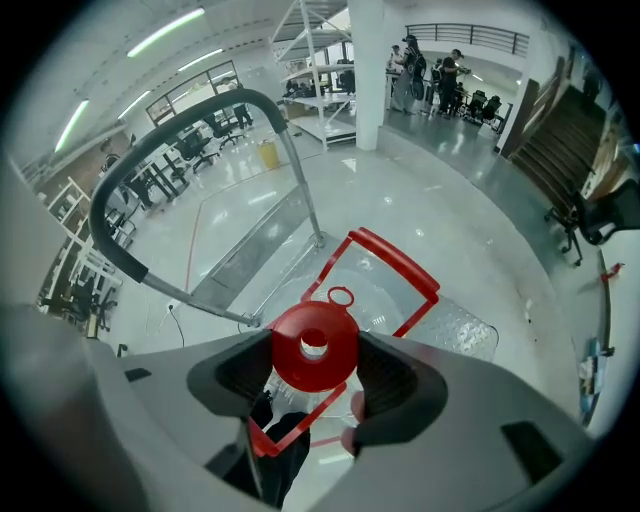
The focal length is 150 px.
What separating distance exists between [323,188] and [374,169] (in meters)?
0.598

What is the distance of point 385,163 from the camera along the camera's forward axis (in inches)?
55.43

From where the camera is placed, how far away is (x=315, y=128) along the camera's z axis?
1863mm

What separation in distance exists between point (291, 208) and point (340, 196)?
853 mm

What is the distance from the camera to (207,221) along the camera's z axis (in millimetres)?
1322

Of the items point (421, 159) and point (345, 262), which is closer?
point (345, 262)

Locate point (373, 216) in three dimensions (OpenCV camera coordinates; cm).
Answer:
(39.7, -30.9, 104.9)

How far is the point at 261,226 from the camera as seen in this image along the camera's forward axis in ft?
1.325

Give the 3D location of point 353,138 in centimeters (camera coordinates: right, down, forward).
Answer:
(45.3, -158.4, 166.1)

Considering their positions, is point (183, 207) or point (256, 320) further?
point (183, 207)

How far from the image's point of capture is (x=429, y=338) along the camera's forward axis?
0.484 meters

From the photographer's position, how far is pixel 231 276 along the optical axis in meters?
0.389

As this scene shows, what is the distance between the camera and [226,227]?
48.06 inches

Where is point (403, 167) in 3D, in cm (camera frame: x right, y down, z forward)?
(89.7, -97.1, 134.6)

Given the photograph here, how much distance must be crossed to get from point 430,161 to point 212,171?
9.941 ft

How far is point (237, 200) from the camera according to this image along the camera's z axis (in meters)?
1.413

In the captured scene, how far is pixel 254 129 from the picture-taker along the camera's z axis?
310.0cm

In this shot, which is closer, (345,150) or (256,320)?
(256,320)

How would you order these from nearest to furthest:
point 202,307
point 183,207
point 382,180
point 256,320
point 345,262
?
1. point 202,307
2. point 256,320
3. point 345,262
4. point 382,180
5. point 183,207

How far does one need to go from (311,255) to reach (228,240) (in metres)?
0.823

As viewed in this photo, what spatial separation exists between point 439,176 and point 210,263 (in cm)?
204.5

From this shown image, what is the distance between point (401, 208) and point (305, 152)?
1.464m

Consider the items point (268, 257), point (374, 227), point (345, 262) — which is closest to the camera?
point (268, 257)
